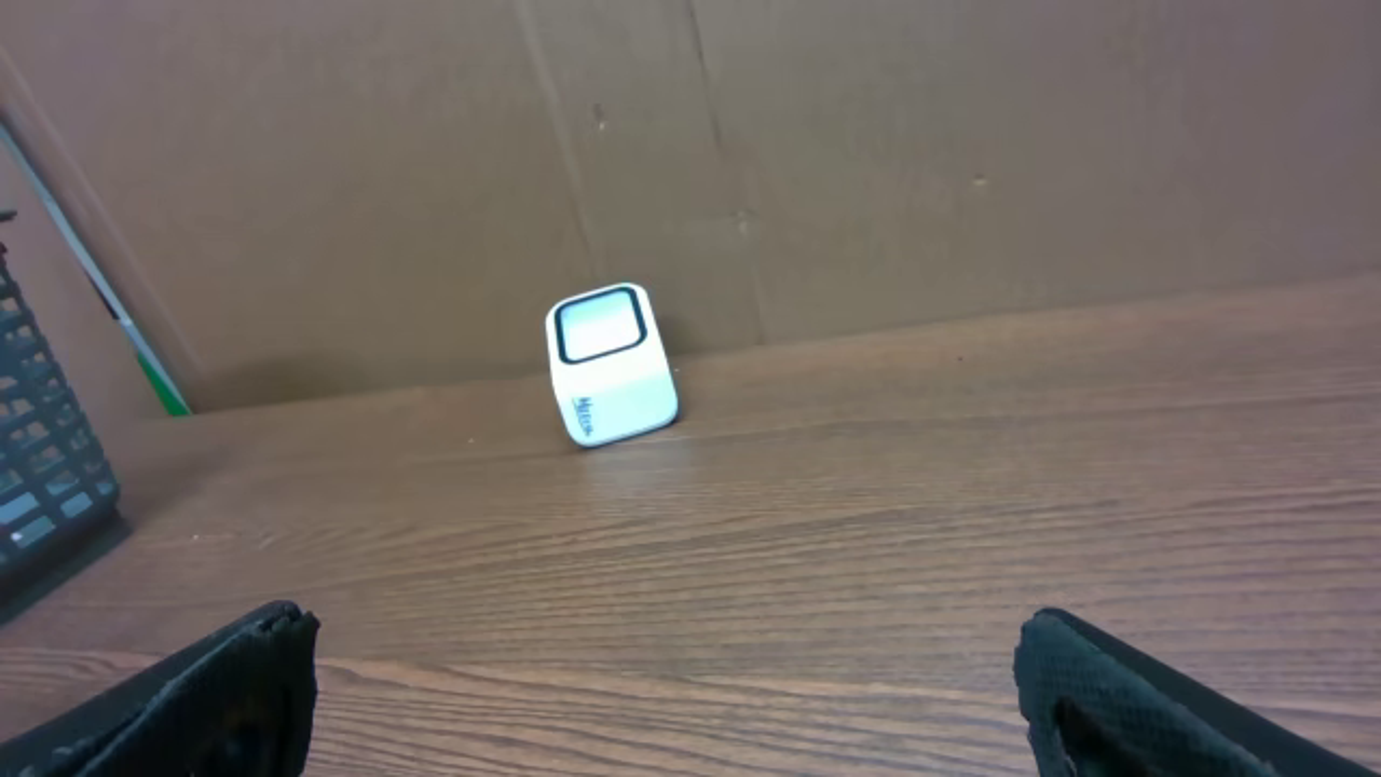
Can the hand, opened 0.16 m, get around the scanner near (x=609, y=365)?
a) No b) Yes
b
